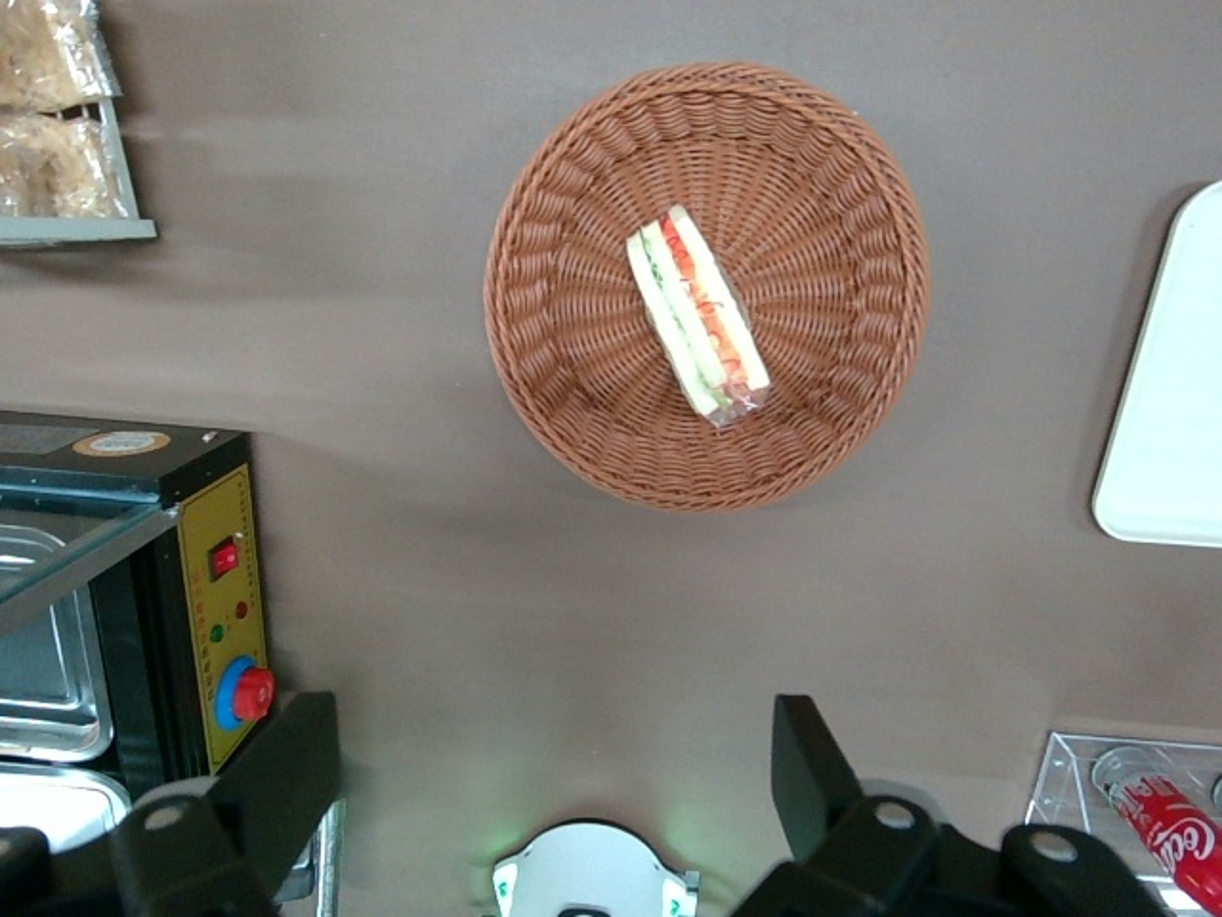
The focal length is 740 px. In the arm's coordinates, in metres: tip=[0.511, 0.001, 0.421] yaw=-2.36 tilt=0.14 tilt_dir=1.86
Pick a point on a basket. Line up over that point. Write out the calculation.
Basket: at (556, 363)
Going straight down, the gripper lands at: (633, 379)
Error right in the image ≈ -0.057 m
Error up in the image ≈ 0.013 m
Image right, in the arm's axes = (cos(yaw), sin(yaw)) = (cos(-2.36), sin(-2.36)) = (-0.710, -0.704)
Image up, in the arm's axes = (-sin(yaw), cos(yaw)) = (0.704, -0.710)
Move = error right × image right + error up × image up = -0.057 × (-0.710, -0.704) + 0.013 × (0.704, -0.710) = (0.050, 0.031) m
Target = tip + move = (0.511, 0.001) + (0.050, 0.031) = (0.561, 0.032) m
Distance to move = √(0.050² + 0.031²) = 0.059 m
Lined up before moving (within 0.02 m)? 0.059 ≥ 0.02, so no
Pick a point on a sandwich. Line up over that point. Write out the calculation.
Sandwich: at (701, 318)
Going straight down, the gripper lands at: (633, 379)
Error right in the image ≈ 0.045 m
Error up in the image ≈ 0.054 m
Image right, in the arm's axes = (cos(yaw), sin(yaw)) = (cos(-2.36), sin(-2.36)) = (-0.710, -0.704)
Image up, in the arm's axes = (-sin(yaw), cos(yaw)) = (0.704, -0.710)
Move = error right × image right + error up × image up = 0.045 × (-0.710, -0.704) + 0.054 × (0.704, -0.710) = (0.006, -0.070) m
Target = tip + move = (0.511, 0.001) + (0.006, -0.070) = (0.517, -0.069) m
Distance to move = √(0.006² + (-0.070)²) = 0.070 m
Lined up before moving (within 0.02 m)? 0.070 ≥ 0.02, so no
